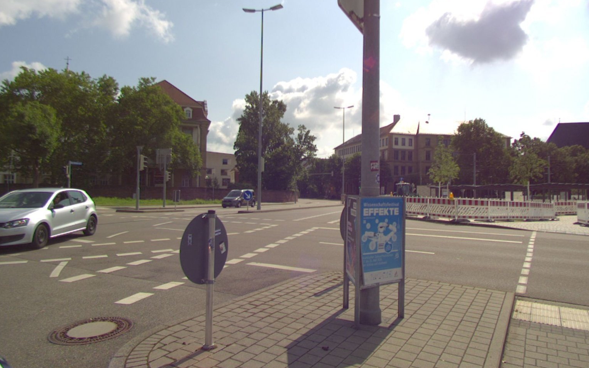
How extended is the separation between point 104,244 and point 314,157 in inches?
2585

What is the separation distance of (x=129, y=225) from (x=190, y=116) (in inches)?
2531

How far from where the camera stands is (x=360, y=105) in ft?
12.6

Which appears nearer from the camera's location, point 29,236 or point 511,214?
point 29,236

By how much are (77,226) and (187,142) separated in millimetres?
53981

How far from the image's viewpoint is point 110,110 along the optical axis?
56.7m

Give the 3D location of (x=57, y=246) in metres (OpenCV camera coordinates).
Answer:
(-6.02, 1.53, 10.01)

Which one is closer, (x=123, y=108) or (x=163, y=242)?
(x=163, y=242)

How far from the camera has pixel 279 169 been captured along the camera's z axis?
245ft

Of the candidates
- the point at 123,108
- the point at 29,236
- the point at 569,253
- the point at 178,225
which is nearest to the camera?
the point at 569,253

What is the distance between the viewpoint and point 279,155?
74.9m

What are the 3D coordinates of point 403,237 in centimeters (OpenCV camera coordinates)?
(329, 155, 1151)

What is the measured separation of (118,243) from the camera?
34.3 feet

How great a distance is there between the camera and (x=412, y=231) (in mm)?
13159

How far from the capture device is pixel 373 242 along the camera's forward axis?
10.6 metres

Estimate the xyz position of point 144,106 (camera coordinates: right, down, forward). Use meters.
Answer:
(-21.97, -11.04, 56.88)

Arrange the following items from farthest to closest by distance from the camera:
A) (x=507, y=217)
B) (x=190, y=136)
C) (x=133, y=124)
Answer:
1. (x=190, y=136)
2. (x=133, y=124)
3. (x=507, y=217)

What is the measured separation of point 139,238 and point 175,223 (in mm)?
4776

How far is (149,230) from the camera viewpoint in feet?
45.2

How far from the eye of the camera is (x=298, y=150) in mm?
79055

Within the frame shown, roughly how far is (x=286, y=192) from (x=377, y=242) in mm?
67791

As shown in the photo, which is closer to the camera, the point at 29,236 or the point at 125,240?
the point at 29,236

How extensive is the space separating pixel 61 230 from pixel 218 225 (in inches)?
223
